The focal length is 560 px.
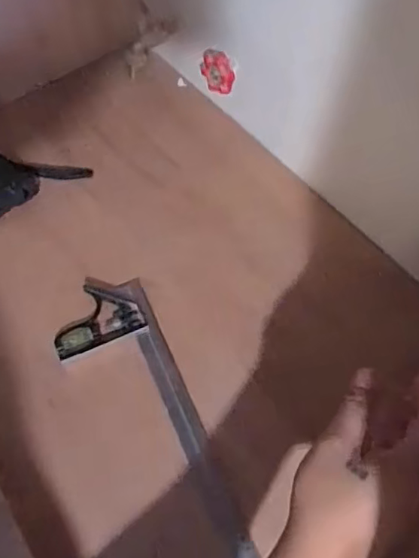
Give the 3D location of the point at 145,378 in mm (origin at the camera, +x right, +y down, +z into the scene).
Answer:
(-65, 100, 579)

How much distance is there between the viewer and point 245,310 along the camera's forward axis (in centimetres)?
62.0

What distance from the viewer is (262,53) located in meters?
0.639

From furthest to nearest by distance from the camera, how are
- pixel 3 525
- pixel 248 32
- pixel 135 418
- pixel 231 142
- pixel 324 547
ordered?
pixel 231 142 > pixel 248 32 > pixel 135 418 > pixel 3 525 > pixel 324 547

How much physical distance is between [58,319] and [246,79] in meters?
0.363

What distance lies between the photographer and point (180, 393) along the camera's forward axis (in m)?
0.574

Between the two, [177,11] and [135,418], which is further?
[177,11]

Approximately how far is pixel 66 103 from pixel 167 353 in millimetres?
374

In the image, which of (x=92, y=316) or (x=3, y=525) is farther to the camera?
(x=92, y=316)

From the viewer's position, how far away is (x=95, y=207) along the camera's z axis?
26.69 inches

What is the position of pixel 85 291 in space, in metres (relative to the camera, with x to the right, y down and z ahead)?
(-0.136, 0.013, 0.617)

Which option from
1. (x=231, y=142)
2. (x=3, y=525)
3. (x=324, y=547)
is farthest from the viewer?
(x=231, y=142)

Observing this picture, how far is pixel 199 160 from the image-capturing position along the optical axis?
715mm

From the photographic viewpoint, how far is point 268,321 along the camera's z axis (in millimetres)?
614

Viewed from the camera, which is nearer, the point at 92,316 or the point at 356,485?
the point at 356,485

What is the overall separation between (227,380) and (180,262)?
0.490 ft

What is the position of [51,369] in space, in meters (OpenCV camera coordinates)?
(-0.160, 0.091, 0.580)

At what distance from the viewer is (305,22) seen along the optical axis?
585 mm

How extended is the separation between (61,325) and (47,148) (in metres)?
0.245

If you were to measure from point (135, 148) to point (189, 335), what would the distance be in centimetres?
26.3

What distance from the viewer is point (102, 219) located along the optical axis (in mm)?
670

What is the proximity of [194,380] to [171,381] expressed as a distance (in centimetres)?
2.4

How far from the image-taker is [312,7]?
56.9 centimetres
